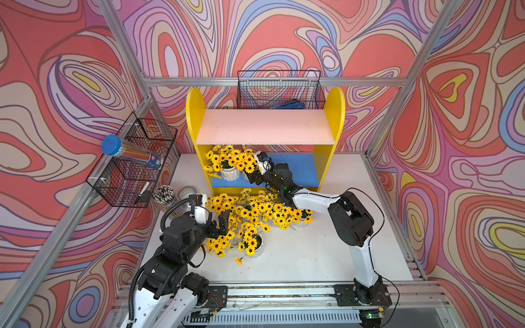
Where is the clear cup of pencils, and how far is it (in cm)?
(165, 196), 81.6 cm
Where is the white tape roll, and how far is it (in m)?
(184, 192), 1.020 m
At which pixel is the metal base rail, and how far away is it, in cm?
(250, 304), 73.8 cm
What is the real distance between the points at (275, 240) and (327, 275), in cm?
24.9
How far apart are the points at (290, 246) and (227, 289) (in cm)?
30.2
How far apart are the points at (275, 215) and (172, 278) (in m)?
0.449
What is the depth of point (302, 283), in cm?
77.6
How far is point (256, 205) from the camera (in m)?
0.829
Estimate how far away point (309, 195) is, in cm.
66.9
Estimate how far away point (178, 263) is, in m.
0.500
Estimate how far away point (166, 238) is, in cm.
46.9
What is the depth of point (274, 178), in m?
0.733
